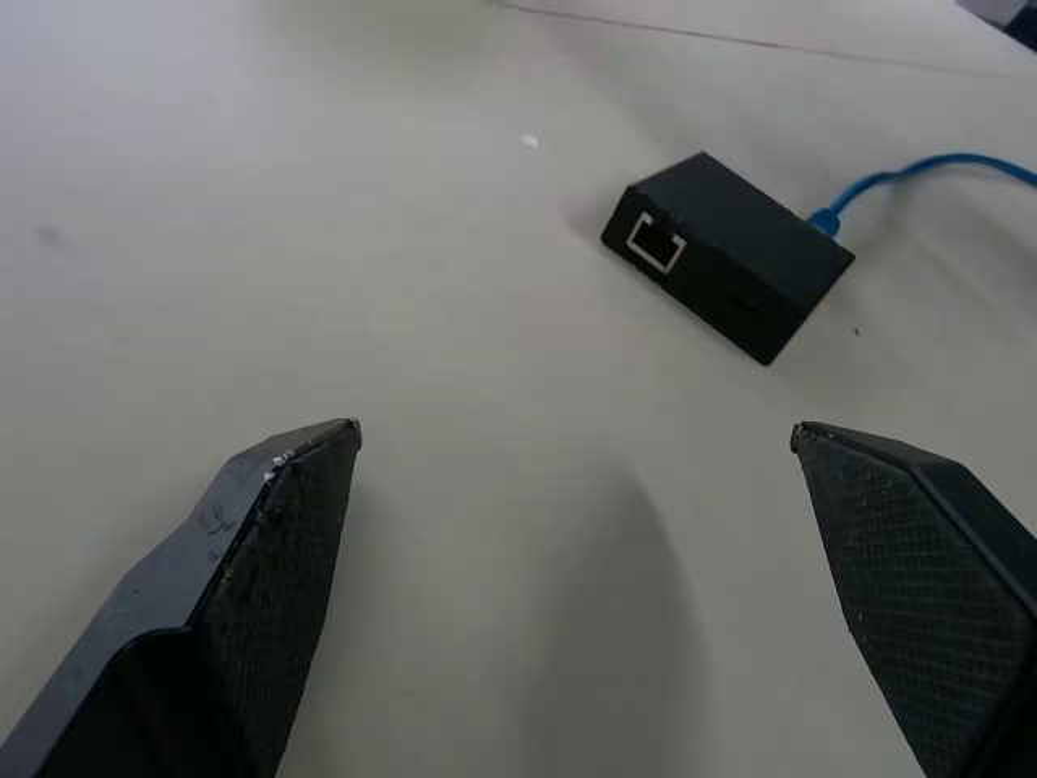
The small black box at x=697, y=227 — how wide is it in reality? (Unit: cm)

5.3 centimeters

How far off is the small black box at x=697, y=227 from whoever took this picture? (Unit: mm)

161 millimeters

